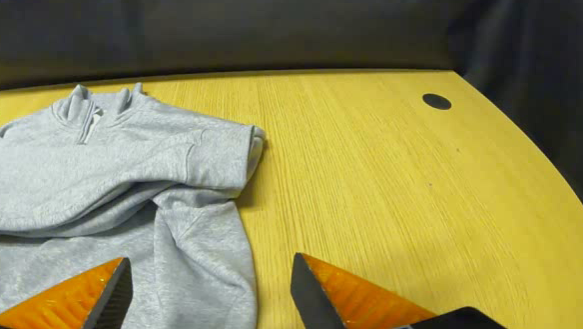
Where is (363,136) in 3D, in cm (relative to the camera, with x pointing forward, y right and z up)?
(44.6, 10.3, 4.2)

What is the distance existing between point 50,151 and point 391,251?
440 millimetres

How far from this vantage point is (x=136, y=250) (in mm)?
260

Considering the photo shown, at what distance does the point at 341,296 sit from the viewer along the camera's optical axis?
11.6 centimetres

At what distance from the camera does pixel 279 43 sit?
1.794ft

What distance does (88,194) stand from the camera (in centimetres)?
24.0

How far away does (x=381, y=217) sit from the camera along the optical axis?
33.2 cm

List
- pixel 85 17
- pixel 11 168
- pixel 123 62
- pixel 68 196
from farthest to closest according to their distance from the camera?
pixel 123 62, pixel 85 17, pixel 11 168, pixel 68 196

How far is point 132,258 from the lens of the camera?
0.252 m

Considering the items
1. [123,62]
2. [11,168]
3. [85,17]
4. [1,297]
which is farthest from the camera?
[123,62]

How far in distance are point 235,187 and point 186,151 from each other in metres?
0.062

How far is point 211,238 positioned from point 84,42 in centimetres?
48.5

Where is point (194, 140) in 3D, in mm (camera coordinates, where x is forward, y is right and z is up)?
(345, -108, 30)

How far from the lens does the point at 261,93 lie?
0.530m

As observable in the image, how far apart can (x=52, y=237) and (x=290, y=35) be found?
515 millimetres

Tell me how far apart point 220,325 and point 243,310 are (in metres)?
0.023

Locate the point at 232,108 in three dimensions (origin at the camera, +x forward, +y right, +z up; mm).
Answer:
(488, -92, 99)

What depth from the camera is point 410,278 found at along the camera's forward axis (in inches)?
10.74

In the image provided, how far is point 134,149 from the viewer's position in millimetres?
352

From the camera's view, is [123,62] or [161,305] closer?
[161,305]

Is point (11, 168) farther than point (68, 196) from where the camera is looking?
Yes

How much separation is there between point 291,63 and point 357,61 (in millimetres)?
136

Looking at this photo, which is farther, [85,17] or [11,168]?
[85,17]
